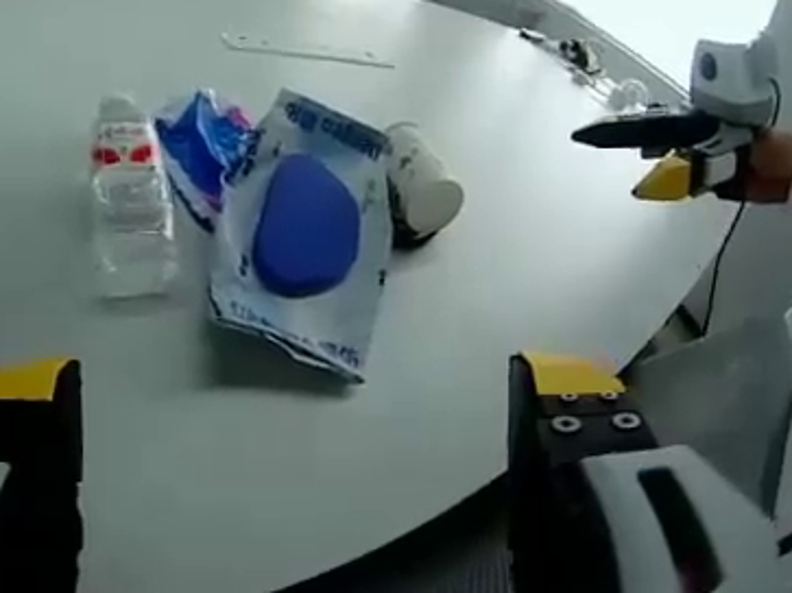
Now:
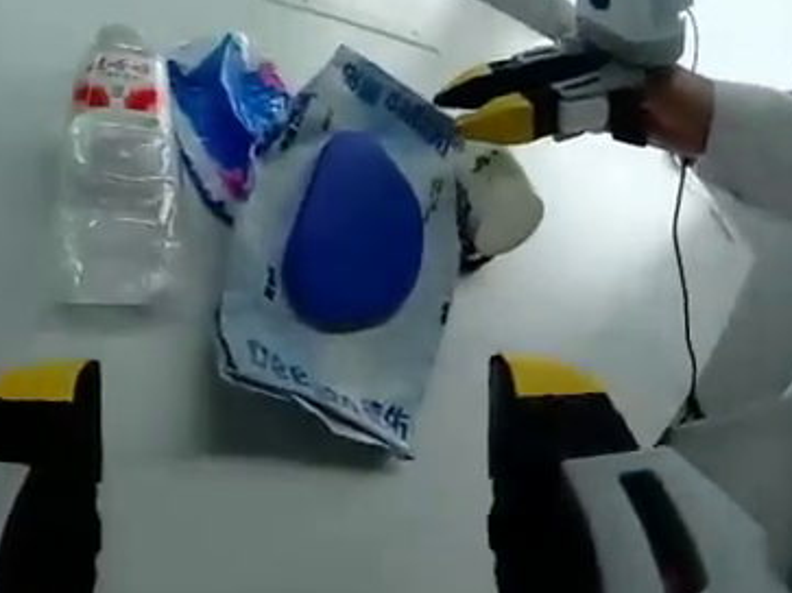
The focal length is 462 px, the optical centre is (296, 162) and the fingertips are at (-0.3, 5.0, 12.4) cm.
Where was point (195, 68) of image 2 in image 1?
[177, 122]
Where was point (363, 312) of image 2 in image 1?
[315, 282]
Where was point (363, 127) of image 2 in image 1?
[305, 149]
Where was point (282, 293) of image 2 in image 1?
[253, 272]
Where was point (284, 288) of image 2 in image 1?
[254, 269]
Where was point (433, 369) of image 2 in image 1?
[376, 318]
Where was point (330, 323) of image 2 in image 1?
[291, 291]
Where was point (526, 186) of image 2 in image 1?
[443, 175]
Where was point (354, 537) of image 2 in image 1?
[325, 440]
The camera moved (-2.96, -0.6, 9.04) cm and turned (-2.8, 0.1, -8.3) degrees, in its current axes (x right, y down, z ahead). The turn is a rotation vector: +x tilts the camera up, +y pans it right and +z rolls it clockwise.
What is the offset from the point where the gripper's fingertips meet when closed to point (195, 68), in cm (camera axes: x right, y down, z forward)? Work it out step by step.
Match in image 1: (177, 122)
Lens distortion: too large to triangulate
Depth by eye ≈ 31.6 cm
Right of the camera ≈ -7.2 cm
Down from the camera ≈ -6.6 cm
From the fingertips = (right, down, depth) - fingertips = (-7.2, -6.6, 31.6) - (-0.3, 5.0, 12.4) = (-6.9, -11.6, 19.2) cm
Between the fingers? no
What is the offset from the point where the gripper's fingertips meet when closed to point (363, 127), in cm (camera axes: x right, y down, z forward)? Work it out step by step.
Match in image 1: (305, 149)
Lens distortion: small
Corrected for the turn = (305, 149) rotated by (2.8, -0.1, 8.3) degrees = (308, 128)
Shift in x = 308 - 363 = -55 px
Pixels from centre = 308 - 296 = 12 px
Depth = (focal length × move right - pixels from centre × move ahead) / shift = (462 × (-2.96) - 12 × 9.04) / (-55) = (-1367.52 - 108.48) / (-55) = -1476 / (-55) = 26.8 cm
Right of the camera = (x - centre x) × depth / focal length = (363 - 296) × 26.8 / 462 = 3.9 cm
Down from the camera = (y - centre y) × depth / focal length = (127 - 162) × 26.8 / 462 = -2.0 cm
From the fingertips = (right, down, depth) - fingertips = (3.9, -2.0, 26.8) - (-0.3, 5.0, 12.4) = (4.2, -7.0, 14.4) cm
Between the fingers? no
